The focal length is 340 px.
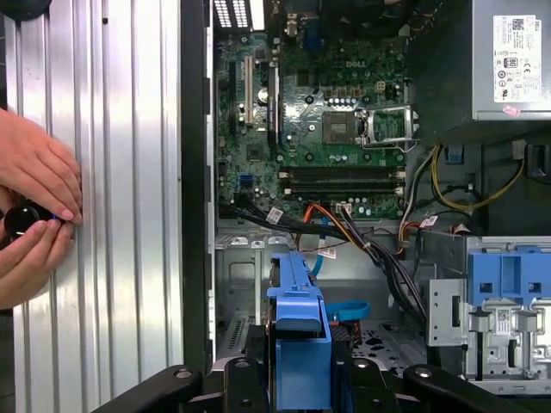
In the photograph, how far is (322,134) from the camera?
446mm

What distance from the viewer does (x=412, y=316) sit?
0.34 meters

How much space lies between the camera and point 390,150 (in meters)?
0.45

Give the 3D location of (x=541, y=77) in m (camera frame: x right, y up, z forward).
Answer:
(0.239, 0.119, 0.302)

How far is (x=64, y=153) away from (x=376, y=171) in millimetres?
415

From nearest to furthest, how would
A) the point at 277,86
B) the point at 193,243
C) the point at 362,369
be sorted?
the point at 362,369, the point at 193,243, the point at 277,86

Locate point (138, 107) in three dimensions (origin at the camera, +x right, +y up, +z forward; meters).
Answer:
(-0.186, 0.141, 0.467)

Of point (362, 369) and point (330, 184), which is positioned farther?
point (330, 184)

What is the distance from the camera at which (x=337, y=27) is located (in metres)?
0.38

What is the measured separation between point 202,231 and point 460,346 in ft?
0.84

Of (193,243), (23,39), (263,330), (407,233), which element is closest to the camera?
(263,330)

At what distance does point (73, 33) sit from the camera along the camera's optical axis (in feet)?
1.53

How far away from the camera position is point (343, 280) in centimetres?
46.8

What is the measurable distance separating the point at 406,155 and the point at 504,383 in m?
0.28

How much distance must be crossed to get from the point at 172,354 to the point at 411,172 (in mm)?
408

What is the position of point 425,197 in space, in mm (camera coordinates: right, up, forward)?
(203, 17, 454)

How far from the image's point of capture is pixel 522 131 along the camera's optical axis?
341 millimetres

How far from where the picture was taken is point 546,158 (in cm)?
30.7

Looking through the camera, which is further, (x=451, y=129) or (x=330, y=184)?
(x=330, y=184)

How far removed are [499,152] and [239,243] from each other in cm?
34.5

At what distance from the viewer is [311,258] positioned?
40.2cm

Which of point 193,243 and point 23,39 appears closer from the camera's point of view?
point 193,243

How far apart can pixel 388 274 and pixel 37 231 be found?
1.361 ft
